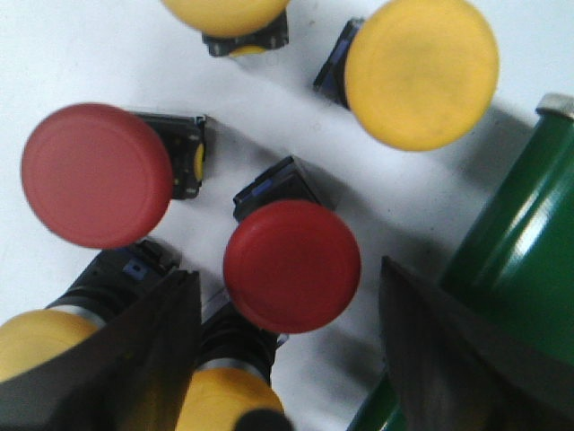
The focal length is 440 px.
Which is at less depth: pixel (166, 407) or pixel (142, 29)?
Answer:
Pixel (166, 407)
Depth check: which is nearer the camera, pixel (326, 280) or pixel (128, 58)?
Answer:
Pixel (326, 280)
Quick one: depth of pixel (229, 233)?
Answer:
19.7 centimetres
